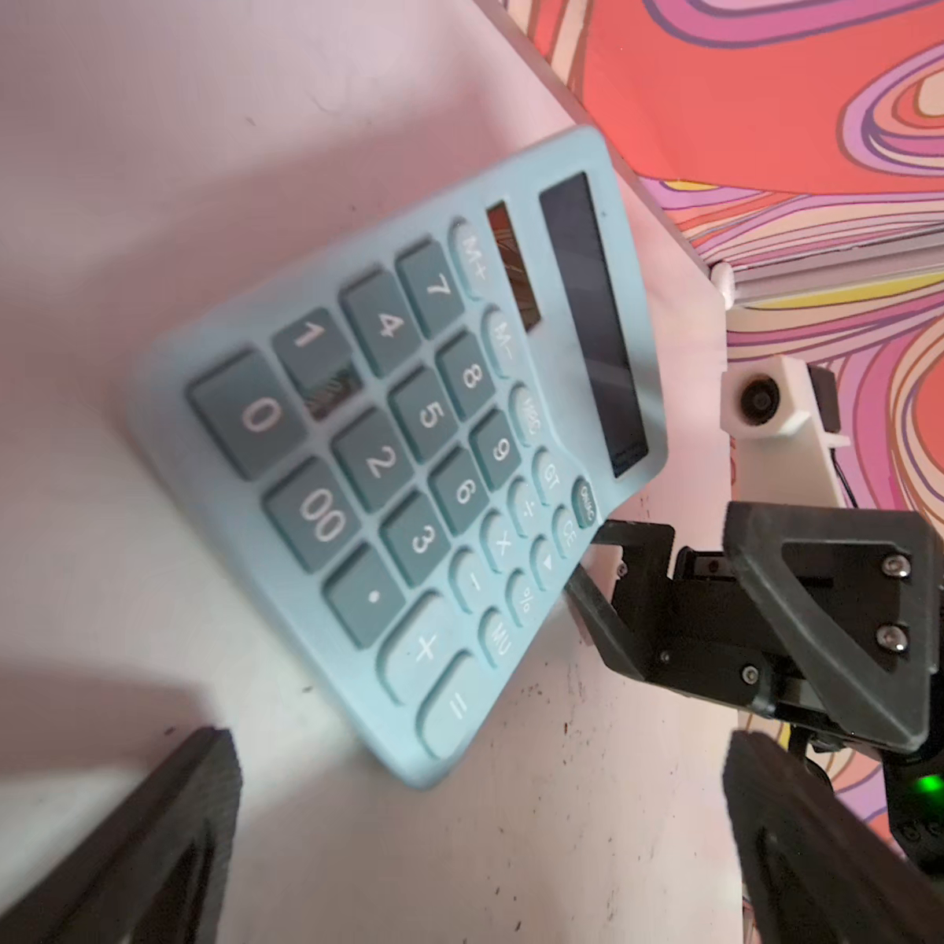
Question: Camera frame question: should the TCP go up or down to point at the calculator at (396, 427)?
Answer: up

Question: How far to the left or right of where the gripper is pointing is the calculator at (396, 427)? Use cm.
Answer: 2.3 cm to the left

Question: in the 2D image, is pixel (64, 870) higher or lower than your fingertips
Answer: lower

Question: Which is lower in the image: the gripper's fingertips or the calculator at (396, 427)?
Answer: the gripper's fingertips

